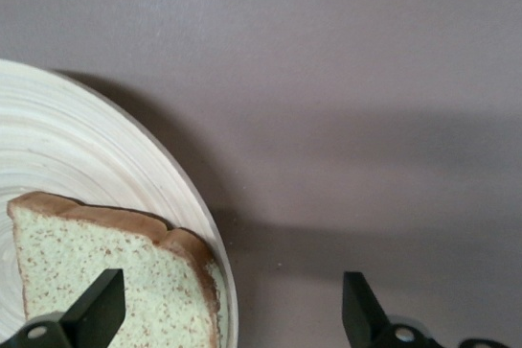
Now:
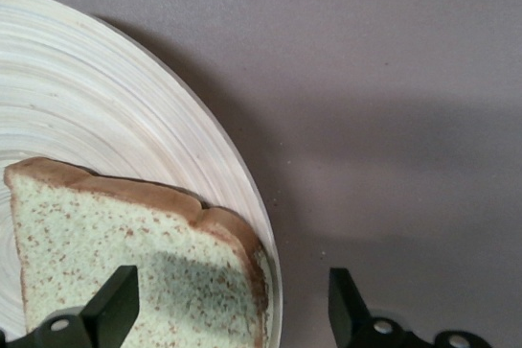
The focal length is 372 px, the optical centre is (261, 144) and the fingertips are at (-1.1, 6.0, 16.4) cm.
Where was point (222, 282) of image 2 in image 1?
[181, 290]
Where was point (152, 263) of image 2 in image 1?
[127, 276]
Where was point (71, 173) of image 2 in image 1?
[61, 204]
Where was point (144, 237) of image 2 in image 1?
[119, 255]
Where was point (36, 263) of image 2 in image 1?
[35, 280]
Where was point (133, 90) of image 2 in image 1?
[107, 136]
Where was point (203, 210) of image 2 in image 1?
[167, 231]
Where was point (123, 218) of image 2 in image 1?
[102, 240]
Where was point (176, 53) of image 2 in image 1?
[145, 100]
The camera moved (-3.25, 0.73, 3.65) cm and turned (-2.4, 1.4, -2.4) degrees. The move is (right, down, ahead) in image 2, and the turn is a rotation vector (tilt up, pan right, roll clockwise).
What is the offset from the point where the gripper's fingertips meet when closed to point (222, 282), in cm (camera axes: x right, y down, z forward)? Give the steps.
Match in image 1: (181, 290)
Lens distortion: small
Corrected for the turn = (181, 290) rotated by (2.4, -1.4, 2.4) degrees = (167, 269)
Shift in x = 167 - 222 = -55 px
Pixels from centre = 167 - 261 = -94 px
Depth = (focal length * move right - pixels from centre * move ahead) / shift = (372 * (-3.25) - (-94) * 3.65) / (-55) = (-1209 - (-343.1)) / (-55) = -865.9 / (-55) = 15.7 cm
Right of the camera = (x - centre x) * depth / focal length = (222 - 261) * 15.7 / 372 = -1.6 cm
Down from the camera = (y - centre y) * depth / focal length = (282 - 144) * 15.7 / 372 = 5.8 cm
From the fingertips = (right, down, depth) - fingertips = (-1.6, 5.8, 15.7) - (-1.1, 6.0, 16.4) = (-0.5, -0.2, -0.7) cm
Would the fingertips close on that exact spot? yes
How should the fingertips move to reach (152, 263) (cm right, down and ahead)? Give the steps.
Match in image 1: (127, 276)
Lens distortion: small
Corrected for the turn = (127, 276) rotated by (2.4, -1.4, 2.4) degrees = (113, 254)
Shift in x = 113 - 152 = -39 px
Pixels from centre = 113 - 261 = -148 px
Depth = (focal length * move right - pixels from centre * move ahead) / shift = (372 * (-3.25) - (-148) * 3.65) / (-39) = (-1209 - (-540.2)) / (-39) = -668.8 / (-39) = 17.1 cm
Right of the camera = (x - centre x) * depth / focal length = (152 - 261) * 17.1 / 372 = -5.0 cm
Down from the camera = (y - centre y) * depth / focal length = (263 - 144) * 17.1 / 372 = 5.5 cm
From the fingertips = (right, down, depth) - fingertips = (-5.0, 5.5, 17.1) - (-1.1, 6.0, 16.4) = (-3.9, -0.5, 0.7) cm
Would the fingertips close on that exact spot? maybe
